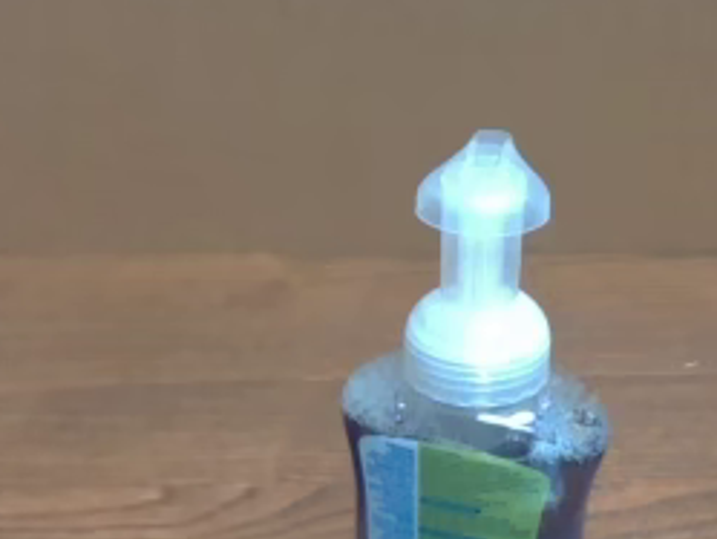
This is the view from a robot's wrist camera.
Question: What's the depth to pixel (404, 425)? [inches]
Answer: Its depth is about 10.4 inches.

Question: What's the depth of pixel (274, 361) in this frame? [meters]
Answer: About 0.498 meters from the camera.

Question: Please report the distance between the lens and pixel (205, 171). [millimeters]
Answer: About 602 millimeters from the camera.

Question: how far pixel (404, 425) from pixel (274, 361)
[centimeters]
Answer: Somewhere around 24.1 centimeters.

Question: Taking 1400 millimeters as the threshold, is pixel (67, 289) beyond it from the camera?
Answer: no

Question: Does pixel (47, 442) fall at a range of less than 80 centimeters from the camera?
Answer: yes

